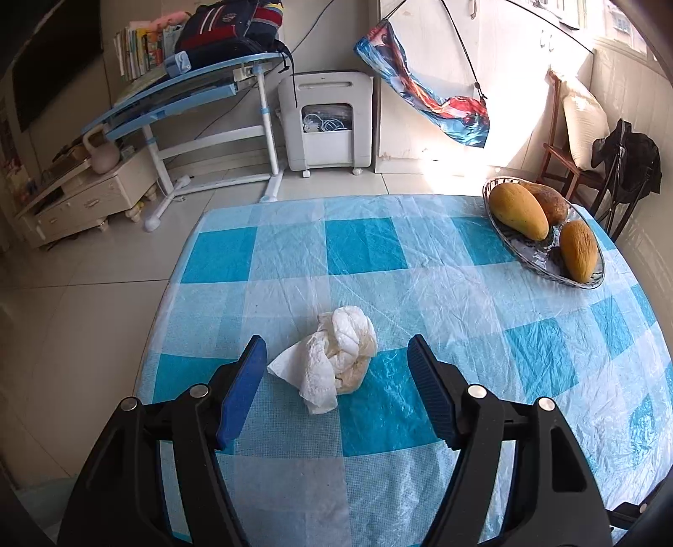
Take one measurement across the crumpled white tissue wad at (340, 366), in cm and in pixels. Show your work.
True span: about 3.6 cm
Opposite edges: (309, 335), (360, 386)
Apparent span = sqrt((360 - 309)^2 + (386 - 335)^2) = 72 px
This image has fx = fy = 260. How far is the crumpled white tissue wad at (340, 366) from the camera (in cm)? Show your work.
Distance from the camera = focal length * true span / apparent span = 260 * 3.6 / 72 = 13.0 cm
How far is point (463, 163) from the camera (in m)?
1.021
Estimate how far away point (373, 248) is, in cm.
18.7
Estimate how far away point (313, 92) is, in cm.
78.9
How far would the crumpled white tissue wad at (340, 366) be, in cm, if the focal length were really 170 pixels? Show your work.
Distance from the camera = focal length * true span / apparent span = 170 * 3.6 / 72 = 8.5 cm
